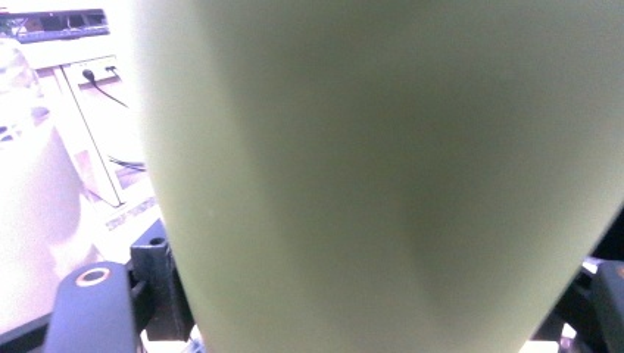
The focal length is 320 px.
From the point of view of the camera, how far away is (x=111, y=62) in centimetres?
133.7

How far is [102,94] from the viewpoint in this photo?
1.345 m

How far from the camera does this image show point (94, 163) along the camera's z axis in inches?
55.49

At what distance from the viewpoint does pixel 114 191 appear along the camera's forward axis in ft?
4.894

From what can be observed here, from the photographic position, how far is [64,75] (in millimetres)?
1201

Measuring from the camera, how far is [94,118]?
134.3 cm
